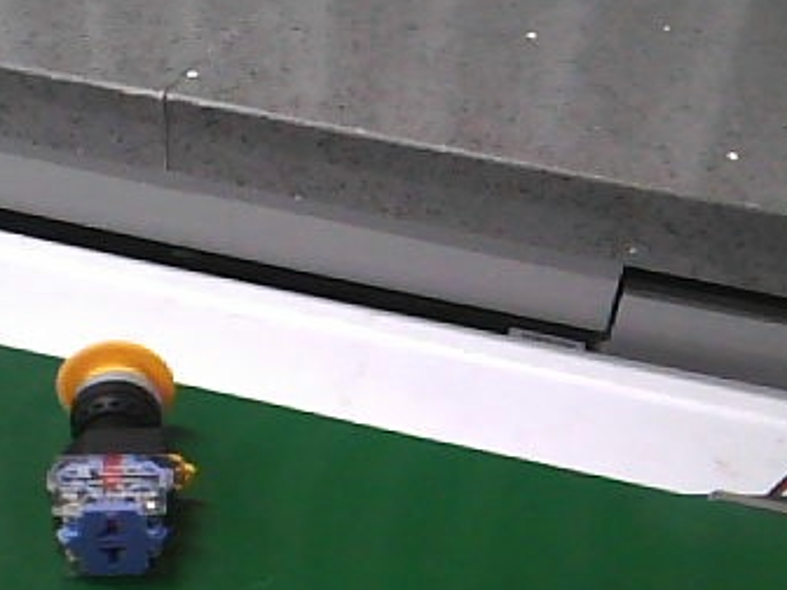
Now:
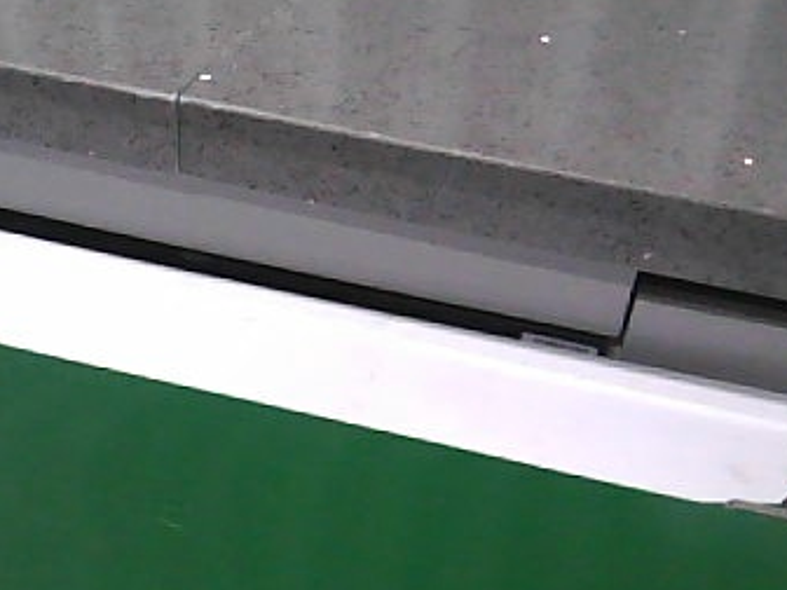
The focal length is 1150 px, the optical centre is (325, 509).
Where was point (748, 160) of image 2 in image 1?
[732, 155]
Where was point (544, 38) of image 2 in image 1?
[530, 34]
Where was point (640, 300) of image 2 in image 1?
[626, 295]
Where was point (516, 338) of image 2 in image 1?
[503, 333]
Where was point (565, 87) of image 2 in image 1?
[551, 83]
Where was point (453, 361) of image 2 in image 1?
[441, 356]
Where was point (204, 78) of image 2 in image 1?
[192, 75]
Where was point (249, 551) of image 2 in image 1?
[237, 544]
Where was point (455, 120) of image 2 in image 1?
[442, 116]
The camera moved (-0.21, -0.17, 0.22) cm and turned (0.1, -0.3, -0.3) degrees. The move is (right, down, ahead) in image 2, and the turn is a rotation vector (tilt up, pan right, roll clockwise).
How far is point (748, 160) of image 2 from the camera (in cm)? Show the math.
Match in image 1: (732, 155)
Lens distortion: small
Without the rotation = (732, 155) rotated by (-0.1, 0.3, 0.3) degrees = (740, 159)
Parallax in x = 740 - 748 = -8 px, too small to triangulate
Estimated depth ≈ 53.1 cm
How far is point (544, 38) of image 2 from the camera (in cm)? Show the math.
Match in image 1: (530, 34)
Lens distortion: small
Without the rotation = (530, 34) rotated by (-0.1, 0.3, 0.3) degrees = (539, 37)
Parallax in x = 539 - 544 = -5 px, too small to triangulate
Estimated depth ≈ 63.2 cm
